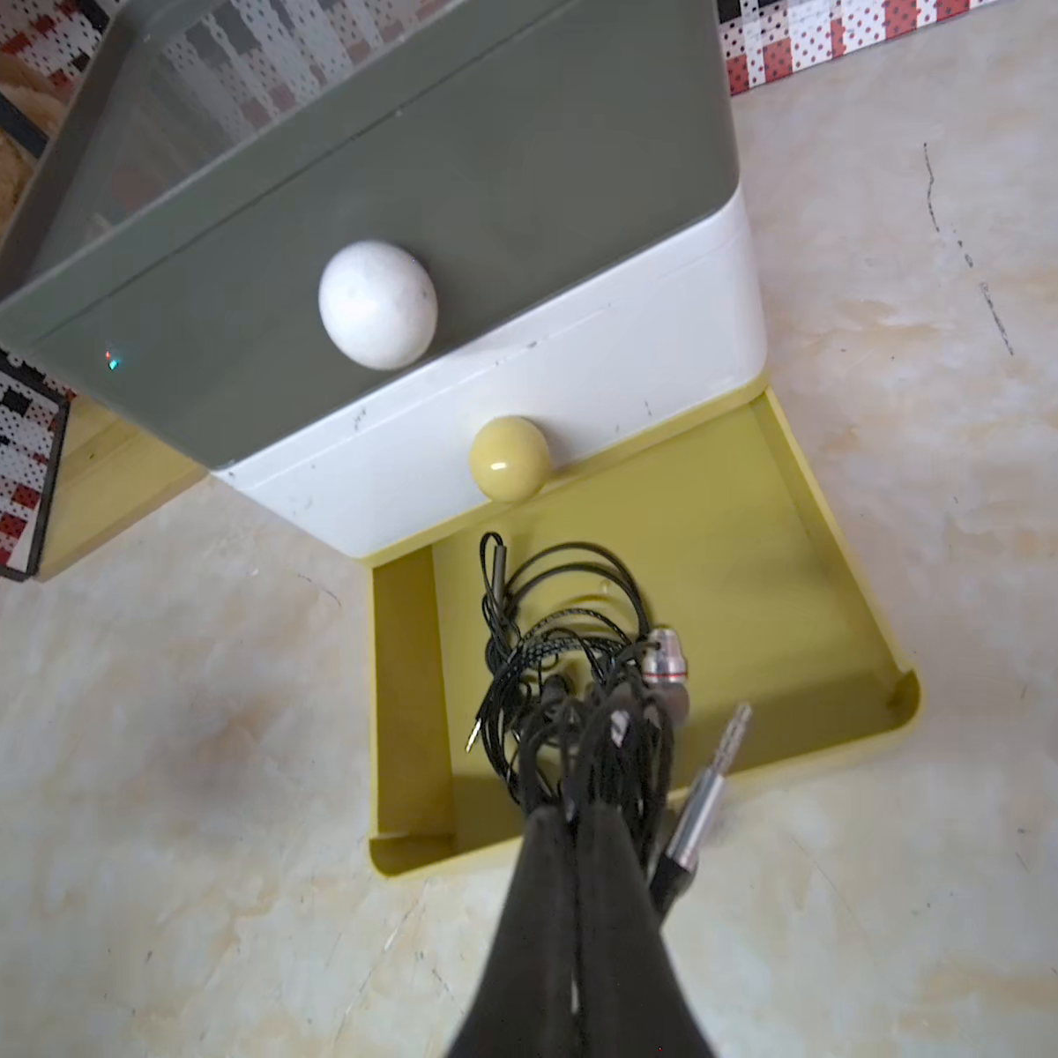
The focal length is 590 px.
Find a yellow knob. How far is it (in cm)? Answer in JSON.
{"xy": [507, 453], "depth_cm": 20.3}
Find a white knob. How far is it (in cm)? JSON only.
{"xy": [378, 306], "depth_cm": 14.5}
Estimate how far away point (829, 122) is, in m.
0.372
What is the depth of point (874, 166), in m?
0.344
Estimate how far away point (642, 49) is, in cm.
13.3
